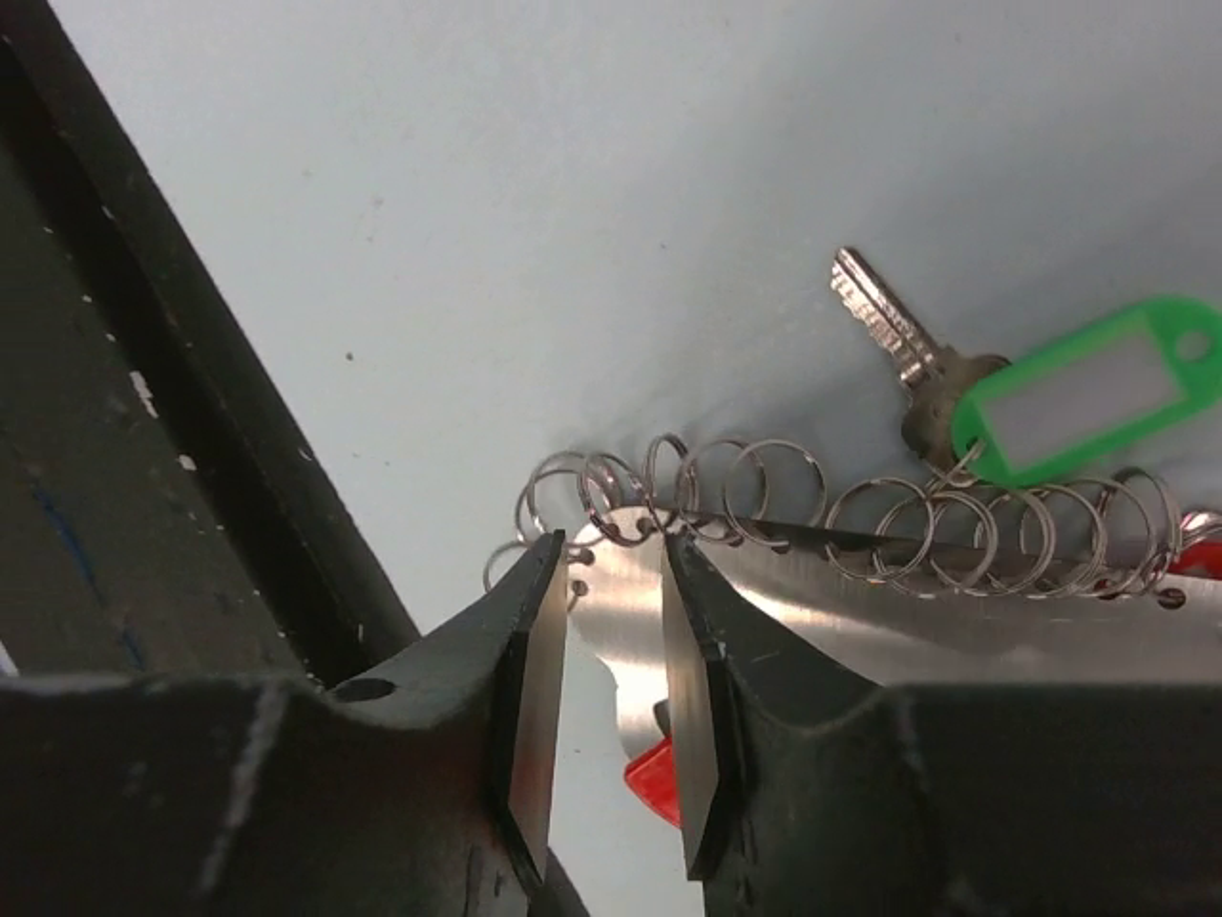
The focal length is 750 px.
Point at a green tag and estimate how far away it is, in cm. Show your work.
Pixel: (1138, 371)
Edge pixels: (1066, 336), (1120, 448)
Apparent size = √((1120 - 1066)² + (448 - 336)²) = 124 px
Real size ≈ 2.3 cm
Distance = focal length · real size / apparent size = 750 · 2.3 / 124 = 13.9 cm
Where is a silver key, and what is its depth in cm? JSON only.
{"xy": [936, 377], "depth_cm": 14.7}
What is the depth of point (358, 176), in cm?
18.5
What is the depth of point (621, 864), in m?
0.197
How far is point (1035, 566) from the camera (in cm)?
14.6
